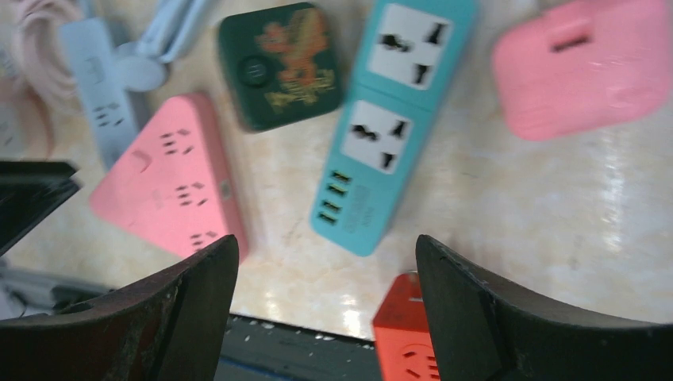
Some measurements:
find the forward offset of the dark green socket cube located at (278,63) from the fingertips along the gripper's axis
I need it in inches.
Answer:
3.1 inches
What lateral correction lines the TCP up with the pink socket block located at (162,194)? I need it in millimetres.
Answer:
left 135 millimetres
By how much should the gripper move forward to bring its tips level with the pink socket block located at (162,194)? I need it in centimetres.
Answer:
9.5 centimetres
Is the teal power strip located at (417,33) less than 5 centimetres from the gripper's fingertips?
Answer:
no
